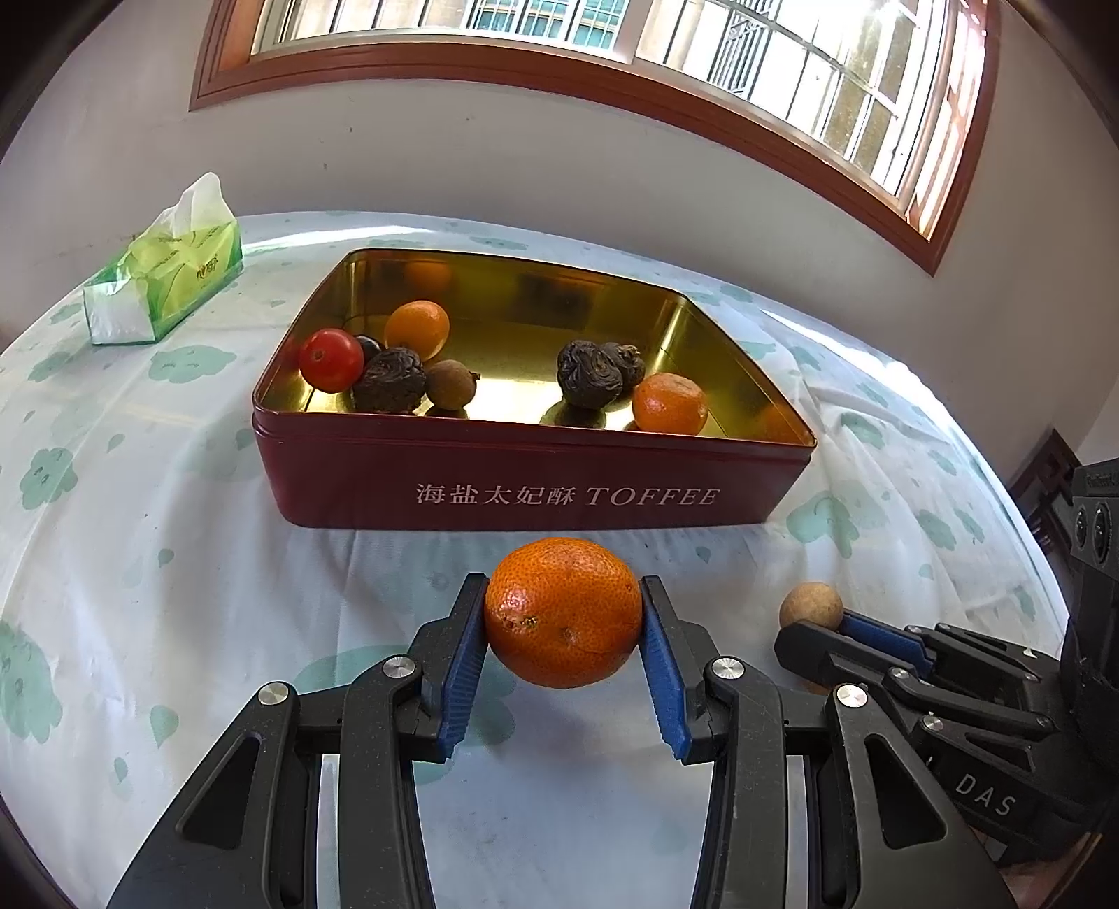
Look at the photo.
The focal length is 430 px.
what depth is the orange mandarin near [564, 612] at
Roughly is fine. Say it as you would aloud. ten centimetres
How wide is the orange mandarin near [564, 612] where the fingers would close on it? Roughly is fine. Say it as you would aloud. four centimetres
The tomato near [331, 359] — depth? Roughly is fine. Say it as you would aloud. sixteen centimetres
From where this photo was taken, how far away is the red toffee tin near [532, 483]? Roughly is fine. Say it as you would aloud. fifteen centimetres
